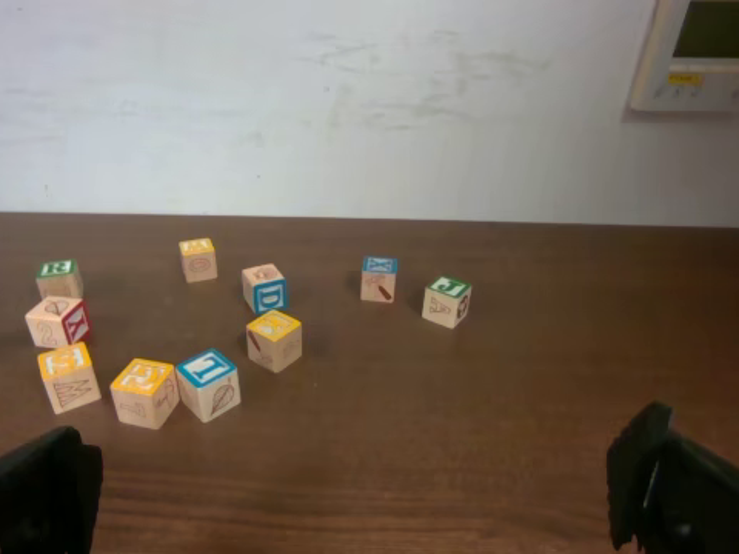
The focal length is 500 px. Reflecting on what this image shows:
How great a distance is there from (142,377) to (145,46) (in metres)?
0.40

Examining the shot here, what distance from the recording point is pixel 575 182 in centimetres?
64.4

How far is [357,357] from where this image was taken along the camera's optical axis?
397 mm

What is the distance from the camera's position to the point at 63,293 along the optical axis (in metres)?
0.43

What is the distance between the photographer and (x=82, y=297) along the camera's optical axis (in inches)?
17.64

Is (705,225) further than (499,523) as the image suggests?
Yes

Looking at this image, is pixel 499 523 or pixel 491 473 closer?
pixel 499 523

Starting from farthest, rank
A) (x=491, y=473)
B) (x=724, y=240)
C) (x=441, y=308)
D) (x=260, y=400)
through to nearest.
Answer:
(x=724, y=240), (x=441, y=308), (x=260, y=400), (x=491, y=473)

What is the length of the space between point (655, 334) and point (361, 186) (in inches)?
13.90

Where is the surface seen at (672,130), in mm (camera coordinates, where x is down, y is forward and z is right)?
(-175, 618, 358)

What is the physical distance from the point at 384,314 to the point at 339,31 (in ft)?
1.04

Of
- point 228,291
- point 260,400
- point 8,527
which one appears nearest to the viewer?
point 8,527

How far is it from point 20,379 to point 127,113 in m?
0.34

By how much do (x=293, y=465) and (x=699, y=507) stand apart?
0.26m

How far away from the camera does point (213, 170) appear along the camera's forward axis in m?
0.60

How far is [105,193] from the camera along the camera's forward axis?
606 mm

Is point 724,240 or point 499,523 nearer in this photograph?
point 499,523

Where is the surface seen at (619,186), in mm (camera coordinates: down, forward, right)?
(-113, 651, 313)

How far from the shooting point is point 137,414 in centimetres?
31.4

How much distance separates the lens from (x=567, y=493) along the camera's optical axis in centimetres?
30.0

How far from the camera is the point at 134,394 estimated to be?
0.31 m

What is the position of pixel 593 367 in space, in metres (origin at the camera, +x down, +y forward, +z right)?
(0.071, 0.409, 0.176)

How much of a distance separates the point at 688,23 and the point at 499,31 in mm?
197
